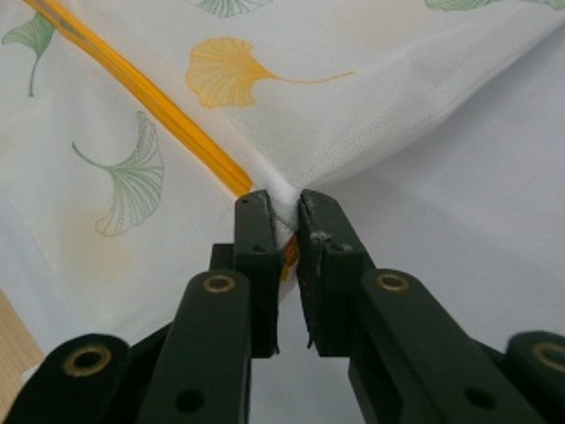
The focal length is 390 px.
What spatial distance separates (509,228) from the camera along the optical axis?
0.453ft

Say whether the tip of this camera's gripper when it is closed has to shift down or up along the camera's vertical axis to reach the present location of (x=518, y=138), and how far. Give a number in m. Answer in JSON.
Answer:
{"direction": "up", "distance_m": 0.034}

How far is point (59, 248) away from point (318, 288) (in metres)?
0.157

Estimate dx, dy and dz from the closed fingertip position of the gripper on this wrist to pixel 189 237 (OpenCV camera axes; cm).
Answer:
(-4.3, 0.5, 5.4)

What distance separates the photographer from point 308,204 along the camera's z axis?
3.91 inches

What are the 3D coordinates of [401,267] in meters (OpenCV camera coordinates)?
(0.043, 0.020, 0.142)

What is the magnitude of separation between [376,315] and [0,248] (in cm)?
20.6

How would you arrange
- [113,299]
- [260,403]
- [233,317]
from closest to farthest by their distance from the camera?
[233,317], [260,403], [113,299]

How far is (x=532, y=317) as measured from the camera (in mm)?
126

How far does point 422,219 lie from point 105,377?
0.404ft

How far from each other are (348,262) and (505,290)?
0.082 m

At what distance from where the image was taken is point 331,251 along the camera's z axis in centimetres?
7.7

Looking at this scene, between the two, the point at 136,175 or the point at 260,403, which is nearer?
the point at 260,403

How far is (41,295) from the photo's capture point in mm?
175

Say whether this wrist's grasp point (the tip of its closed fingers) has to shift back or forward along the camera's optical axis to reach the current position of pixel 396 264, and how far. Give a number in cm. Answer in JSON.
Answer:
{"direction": "forward", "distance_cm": 3.0}

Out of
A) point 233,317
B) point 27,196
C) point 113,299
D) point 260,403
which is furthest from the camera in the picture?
point 27,196

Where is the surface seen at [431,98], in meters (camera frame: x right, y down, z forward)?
(0.054, -0.042, 0.143)

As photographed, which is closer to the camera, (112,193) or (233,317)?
(233,317)

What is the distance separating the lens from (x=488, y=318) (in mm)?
129

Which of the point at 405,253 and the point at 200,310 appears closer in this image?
the point at 200,310

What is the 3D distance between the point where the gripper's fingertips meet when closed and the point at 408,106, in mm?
67

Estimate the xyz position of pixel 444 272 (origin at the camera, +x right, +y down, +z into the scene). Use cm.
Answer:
(5.6, 2.1, 13.8)

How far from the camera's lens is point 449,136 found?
15.7cm

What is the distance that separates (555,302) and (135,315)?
155 millimetres

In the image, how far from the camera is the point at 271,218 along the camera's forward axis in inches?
3.74

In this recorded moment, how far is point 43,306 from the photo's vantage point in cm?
17.2

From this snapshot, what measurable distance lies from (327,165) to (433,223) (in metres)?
0.049
